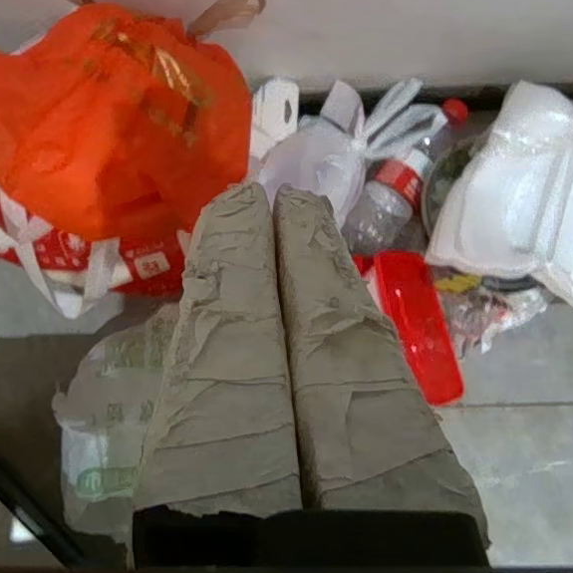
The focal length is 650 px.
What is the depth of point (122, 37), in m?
0.515
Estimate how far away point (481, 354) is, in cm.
72.8
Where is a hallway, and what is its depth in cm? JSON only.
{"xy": [569, 481], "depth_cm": 68.5}
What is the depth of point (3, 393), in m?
0.735
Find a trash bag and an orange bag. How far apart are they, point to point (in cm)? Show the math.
Trash bag: pixel (106, 421), depth ≈ 56.5 cm
Orange bag: pixel (101, 113), depth ≈ 50.0 cm
Gap in the image plane ≈ 25.7 cm
Depth gap = 56.5 - 50.0 = 6.5 cm
Straight-line distance = √(gap in the image plane² + depth gap²) = √(25.7² + 6.5²) = 26.5 cm
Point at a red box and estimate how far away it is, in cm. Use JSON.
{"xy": [421, 330], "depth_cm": 67.6}
